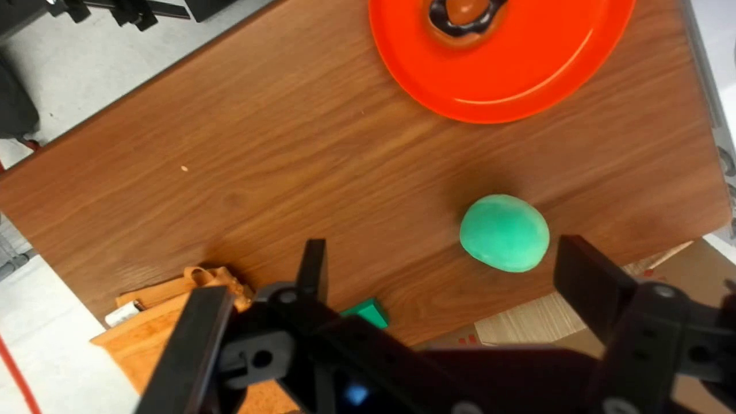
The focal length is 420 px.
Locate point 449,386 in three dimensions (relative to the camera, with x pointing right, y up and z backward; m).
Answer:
(0.014, -0.031, -0.074)

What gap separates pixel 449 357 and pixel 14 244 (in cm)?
155.1

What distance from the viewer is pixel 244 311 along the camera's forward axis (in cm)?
11.5

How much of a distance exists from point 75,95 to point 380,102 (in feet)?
3.368

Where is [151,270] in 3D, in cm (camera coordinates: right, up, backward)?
(-21.7, -6.1, -41.9)

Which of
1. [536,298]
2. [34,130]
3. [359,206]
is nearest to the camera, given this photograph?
[359,206]

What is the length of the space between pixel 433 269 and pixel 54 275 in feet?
4.518

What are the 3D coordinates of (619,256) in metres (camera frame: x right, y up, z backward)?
(0.231, -0.044, -0.392)

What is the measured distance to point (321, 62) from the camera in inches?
13.33

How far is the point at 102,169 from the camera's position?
38.0 centimetres

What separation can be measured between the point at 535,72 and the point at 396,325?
268 mm

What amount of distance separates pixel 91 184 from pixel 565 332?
0.477 metres

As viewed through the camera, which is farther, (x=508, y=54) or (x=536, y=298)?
(x=536, y=298)

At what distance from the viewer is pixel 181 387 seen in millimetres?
82

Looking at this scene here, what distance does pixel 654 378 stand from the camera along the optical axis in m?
0.077

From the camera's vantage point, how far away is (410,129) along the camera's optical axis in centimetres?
35.5

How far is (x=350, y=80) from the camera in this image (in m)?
0.343

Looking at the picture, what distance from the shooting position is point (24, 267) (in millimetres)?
1297

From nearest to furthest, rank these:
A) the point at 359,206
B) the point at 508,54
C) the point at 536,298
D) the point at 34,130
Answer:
the point at 508,54 < the point at 359,206 < the point at 536,298 < the point at 34,130

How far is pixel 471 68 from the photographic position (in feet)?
1.086

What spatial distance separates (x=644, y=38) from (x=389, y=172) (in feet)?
0.722

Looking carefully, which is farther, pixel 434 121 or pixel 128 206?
pixel 128 206

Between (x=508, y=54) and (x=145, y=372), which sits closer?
(x=508, y=54)
